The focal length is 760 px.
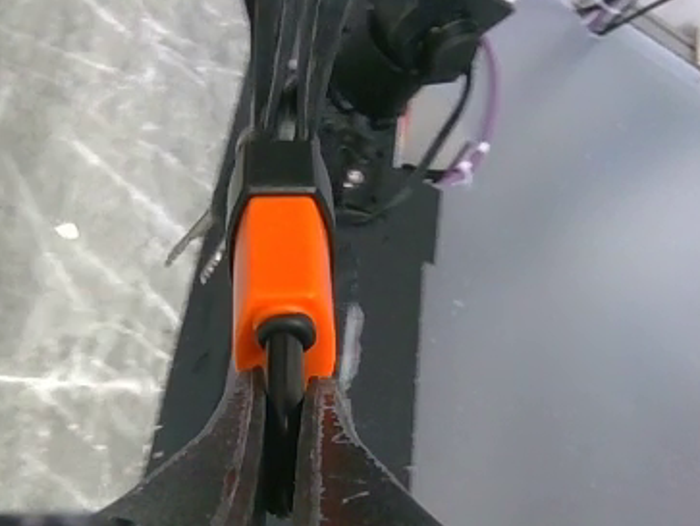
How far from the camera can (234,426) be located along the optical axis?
0.361 ft

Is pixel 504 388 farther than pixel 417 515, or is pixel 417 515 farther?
pixel 504 388

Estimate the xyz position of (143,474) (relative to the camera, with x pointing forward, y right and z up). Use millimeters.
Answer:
(371, -104, -107)

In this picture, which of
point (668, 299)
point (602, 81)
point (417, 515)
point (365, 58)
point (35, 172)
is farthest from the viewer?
point (602, 81)

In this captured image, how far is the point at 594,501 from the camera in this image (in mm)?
513

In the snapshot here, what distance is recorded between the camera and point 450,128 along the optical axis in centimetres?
57.8

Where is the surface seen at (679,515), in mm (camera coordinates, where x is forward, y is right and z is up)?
(552, 243, -186)

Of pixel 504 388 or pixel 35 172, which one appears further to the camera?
pixel 504 388

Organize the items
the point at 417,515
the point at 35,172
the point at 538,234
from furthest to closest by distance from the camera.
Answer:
the point at 538,234, the point at 35,172, the point at 417,515

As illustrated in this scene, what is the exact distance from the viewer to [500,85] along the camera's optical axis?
2.166 feet

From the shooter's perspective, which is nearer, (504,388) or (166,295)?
(166,295)

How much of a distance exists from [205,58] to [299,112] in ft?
1.165

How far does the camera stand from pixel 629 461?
549 mm

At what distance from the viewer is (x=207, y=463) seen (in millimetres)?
96

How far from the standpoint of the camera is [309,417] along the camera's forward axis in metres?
0.116

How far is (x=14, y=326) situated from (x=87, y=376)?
0.143 feet

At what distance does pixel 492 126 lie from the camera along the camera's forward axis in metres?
0.628

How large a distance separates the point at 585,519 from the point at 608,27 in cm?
50.6

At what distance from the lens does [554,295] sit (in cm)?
58.2

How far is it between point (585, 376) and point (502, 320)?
82 millimetres

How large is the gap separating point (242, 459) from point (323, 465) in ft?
0.035

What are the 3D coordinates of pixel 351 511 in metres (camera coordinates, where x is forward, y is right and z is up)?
(0.081, 0.000, -0.027)

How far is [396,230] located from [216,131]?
137 millimetres
